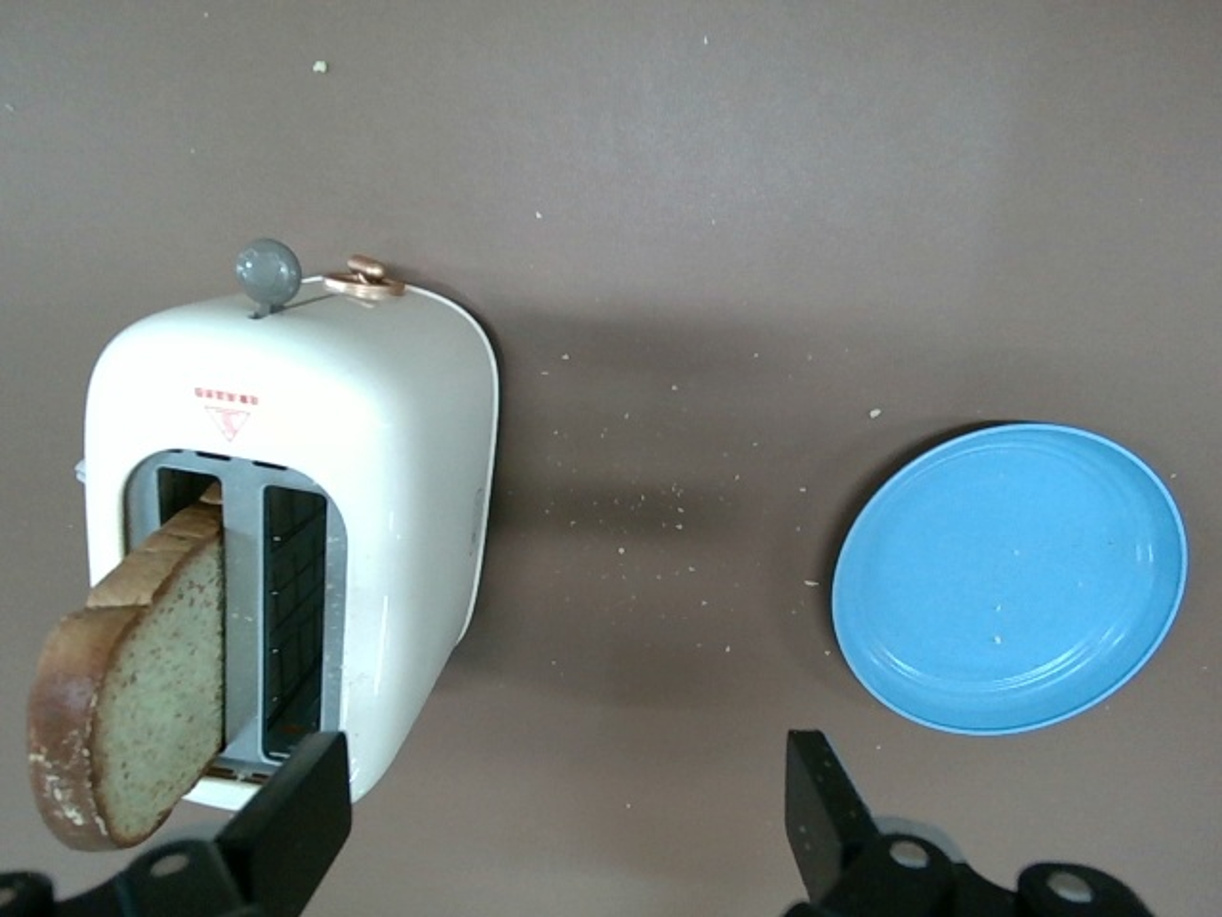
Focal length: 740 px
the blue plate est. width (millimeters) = 197
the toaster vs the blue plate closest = toaster
